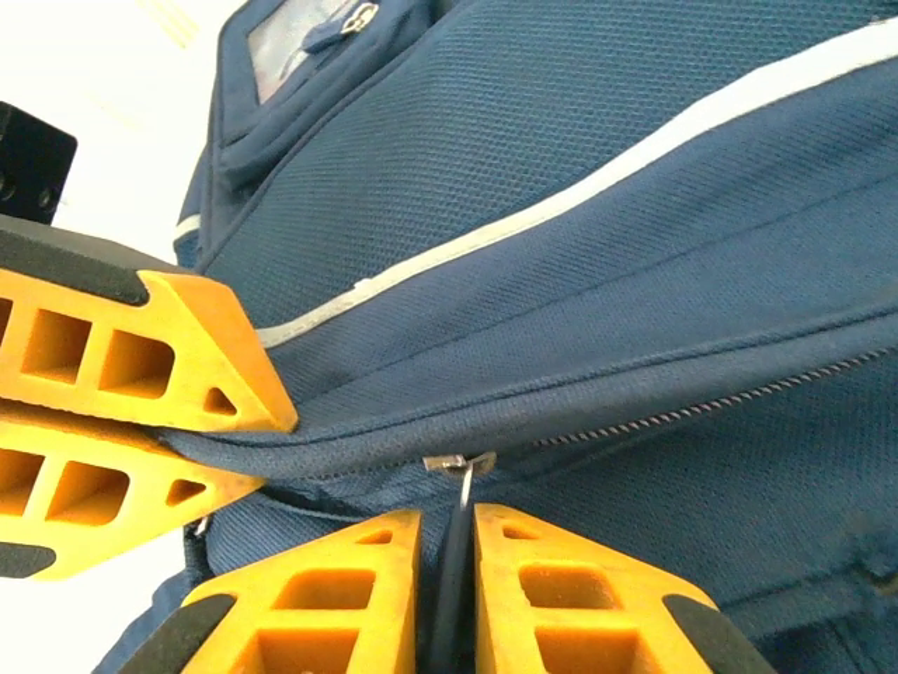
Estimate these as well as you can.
To be aimed dead at the bag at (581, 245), I should move in my camera view up.
To be level with the bag, the gripper must still advance three centimetres.
In the photo, the bag is found to the right of the gripper.
